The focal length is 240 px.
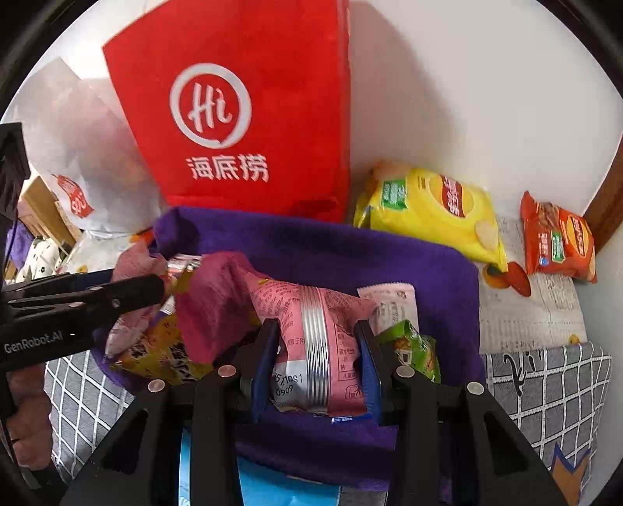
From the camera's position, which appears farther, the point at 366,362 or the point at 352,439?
the point at 352,439

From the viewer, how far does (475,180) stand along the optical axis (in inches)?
10.40

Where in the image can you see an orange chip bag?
[557, 238]

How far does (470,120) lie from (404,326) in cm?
26.1

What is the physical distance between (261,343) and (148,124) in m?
0.241

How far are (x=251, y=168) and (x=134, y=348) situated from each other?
7.20 inches

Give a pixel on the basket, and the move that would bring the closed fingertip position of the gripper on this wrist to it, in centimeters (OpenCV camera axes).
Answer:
(389, 265), offset (6.8, -3.6, 9.0)

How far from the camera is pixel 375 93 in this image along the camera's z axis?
21.1 centimetres

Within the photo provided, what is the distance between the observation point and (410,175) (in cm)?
24.8

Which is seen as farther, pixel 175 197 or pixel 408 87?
pixel 175 197

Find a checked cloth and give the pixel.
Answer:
(545,389)

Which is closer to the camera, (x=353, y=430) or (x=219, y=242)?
(x=353, y=430)

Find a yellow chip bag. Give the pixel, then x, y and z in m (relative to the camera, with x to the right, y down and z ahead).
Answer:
[432,210], at (0.121, -0.057, 0.226)

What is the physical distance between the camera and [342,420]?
0.148 m

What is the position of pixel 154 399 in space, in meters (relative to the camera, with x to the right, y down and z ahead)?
(-0.052, 0.043, 0.055)

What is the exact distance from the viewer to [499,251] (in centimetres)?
21.7

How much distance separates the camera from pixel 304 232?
0.768ft

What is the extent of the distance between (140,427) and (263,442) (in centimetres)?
12.1

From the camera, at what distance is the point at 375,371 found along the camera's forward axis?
7.7 cm

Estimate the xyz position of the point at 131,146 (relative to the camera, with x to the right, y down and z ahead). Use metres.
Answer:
(-0.245, -0.156, 0.218)

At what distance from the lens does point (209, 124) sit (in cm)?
16.9
